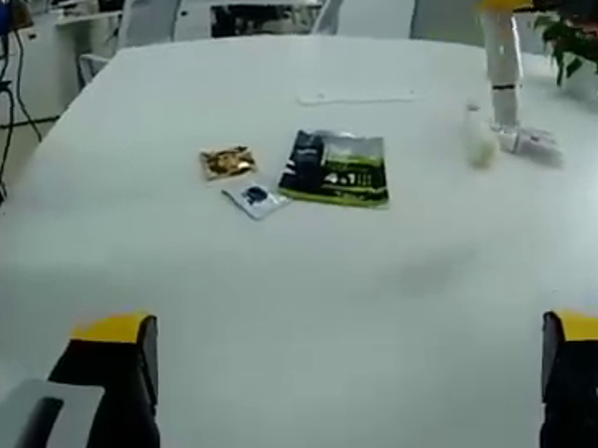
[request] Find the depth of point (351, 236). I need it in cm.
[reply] 32.0 cm
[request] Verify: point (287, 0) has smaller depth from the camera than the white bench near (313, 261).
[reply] no
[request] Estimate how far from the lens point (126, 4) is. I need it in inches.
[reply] 47.7 in
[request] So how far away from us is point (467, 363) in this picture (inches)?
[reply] 8.5 in
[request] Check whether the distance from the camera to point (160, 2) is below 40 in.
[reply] no
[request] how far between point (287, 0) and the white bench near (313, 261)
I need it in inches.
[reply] 101.5 in
